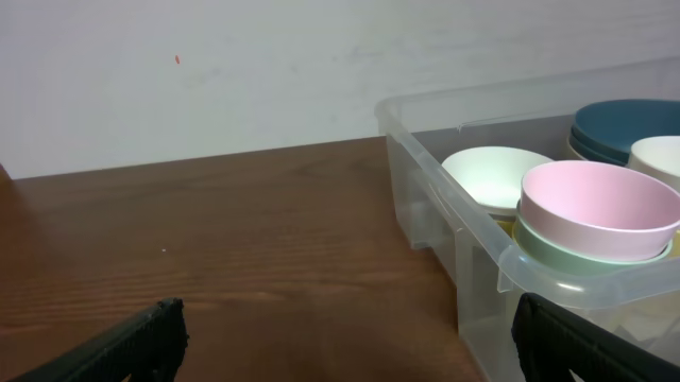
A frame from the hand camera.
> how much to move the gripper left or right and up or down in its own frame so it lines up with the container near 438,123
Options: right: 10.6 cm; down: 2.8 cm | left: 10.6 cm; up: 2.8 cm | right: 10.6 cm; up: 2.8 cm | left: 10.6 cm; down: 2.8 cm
right: 10.6 cm; down: 2.8 cm
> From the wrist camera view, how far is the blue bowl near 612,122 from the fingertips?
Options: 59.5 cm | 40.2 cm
40.2 cm
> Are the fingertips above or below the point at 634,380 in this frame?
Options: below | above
above
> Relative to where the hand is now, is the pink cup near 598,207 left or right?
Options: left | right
right
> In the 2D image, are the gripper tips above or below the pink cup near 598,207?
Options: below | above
below
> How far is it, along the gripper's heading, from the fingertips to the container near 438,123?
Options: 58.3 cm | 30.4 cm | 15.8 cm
30.4 cm
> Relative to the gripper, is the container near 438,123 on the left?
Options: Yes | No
No
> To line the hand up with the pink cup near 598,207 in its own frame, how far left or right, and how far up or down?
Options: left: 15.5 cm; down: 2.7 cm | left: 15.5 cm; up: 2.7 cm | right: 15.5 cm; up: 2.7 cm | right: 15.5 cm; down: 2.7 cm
right: 15.5 cm; down: 2.7 cm
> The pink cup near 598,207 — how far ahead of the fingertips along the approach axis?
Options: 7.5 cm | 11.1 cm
11.1 cm
